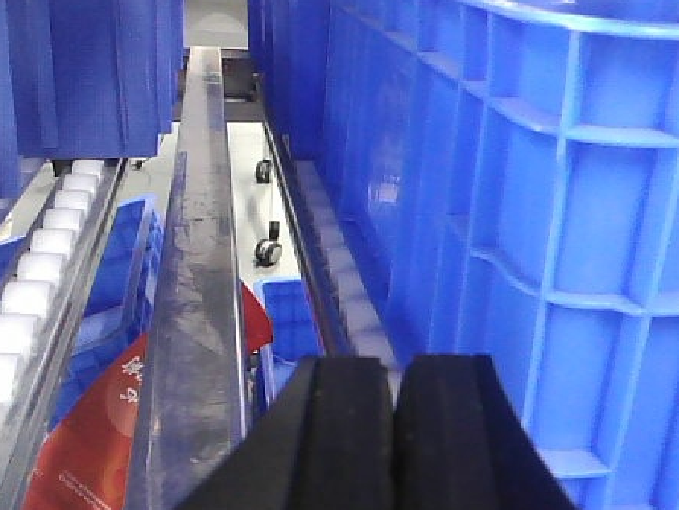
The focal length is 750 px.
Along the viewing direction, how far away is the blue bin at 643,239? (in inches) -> Approx. 8.4 in
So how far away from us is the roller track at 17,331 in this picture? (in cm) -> Approx. 38.7 cm
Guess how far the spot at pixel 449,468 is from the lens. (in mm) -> Approx. 84 mm
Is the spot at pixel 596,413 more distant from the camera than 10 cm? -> Yes
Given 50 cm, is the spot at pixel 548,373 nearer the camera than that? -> Yes
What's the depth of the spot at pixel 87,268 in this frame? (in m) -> Approx. 0.483 m
